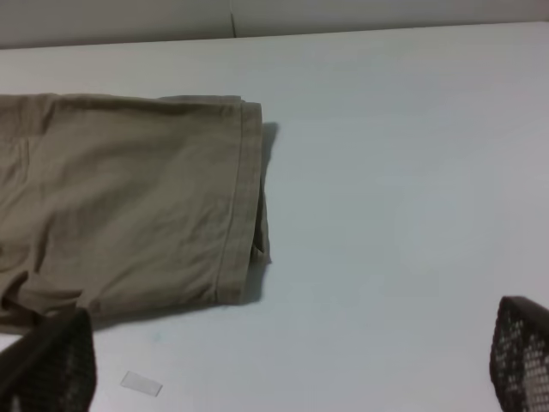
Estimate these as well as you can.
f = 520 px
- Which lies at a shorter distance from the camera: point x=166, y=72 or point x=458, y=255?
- point x=458, y=255
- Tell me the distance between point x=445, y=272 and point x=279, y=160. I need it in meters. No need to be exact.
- 0.20 m
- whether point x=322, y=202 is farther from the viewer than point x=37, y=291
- yes
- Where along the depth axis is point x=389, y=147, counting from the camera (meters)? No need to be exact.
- 0.54 m
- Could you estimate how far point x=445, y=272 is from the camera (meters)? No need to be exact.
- 0.43 m
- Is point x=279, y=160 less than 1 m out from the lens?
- yes
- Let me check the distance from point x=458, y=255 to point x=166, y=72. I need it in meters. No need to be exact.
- 0.41 m
